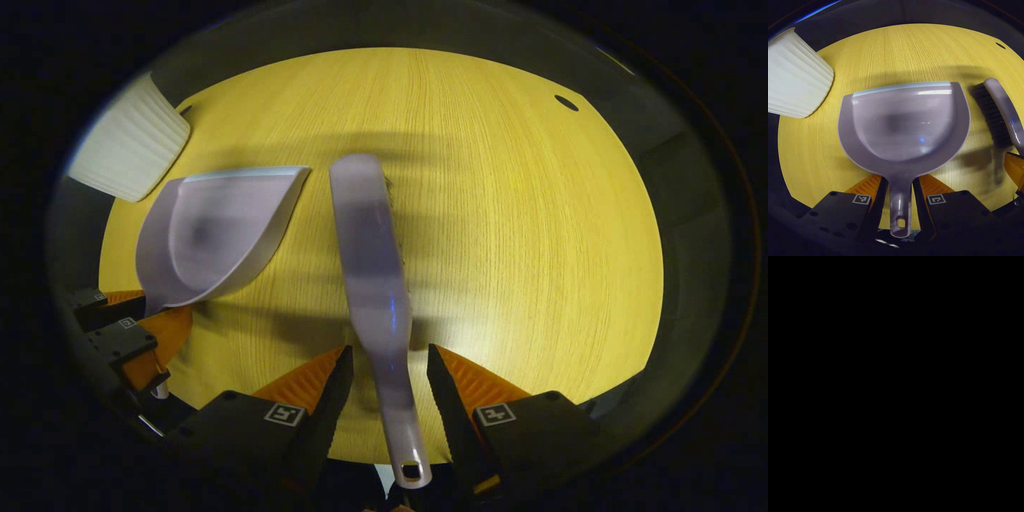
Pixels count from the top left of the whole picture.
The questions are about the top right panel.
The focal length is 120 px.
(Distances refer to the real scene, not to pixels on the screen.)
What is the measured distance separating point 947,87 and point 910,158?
11.9 cm

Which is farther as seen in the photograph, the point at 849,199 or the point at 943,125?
the point at 943,125

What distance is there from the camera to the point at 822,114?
18.6 centimetres

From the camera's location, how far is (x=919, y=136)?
0.14 metres

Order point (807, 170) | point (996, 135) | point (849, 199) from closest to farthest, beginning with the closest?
point (849, 199) < point (996, 135) < point (807, 170)

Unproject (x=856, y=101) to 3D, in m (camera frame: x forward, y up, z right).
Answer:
(0.153, 0.044, -0.057)

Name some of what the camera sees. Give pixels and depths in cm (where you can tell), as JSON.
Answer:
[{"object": "white ribbed garbage bin", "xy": [781, 85]}, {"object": "broom", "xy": [1004, 109]}, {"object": "yellow wooden table", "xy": [902, 50], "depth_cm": 17.6}, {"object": "grey dustpan", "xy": [904, 120], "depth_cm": 14.8}]

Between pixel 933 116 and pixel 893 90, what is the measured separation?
0.07 m

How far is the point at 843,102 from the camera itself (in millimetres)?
147

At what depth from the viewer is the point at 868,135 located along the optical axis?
0.15m

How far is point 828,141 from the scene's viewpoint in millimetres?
176

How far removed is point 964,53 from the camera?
15.3 cm

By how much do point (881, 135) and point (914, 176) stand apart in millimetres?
74

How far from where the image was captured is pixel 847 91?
182 mm

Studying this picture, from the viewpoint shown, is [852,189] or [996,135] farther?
[996,135]

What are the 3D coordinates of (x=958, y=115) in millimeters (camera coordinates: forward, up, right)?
(132, 19, 82)

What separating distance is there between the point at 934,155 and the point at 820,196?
0.855 feet

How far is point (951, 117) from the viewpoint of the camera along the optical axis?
0.14 metres
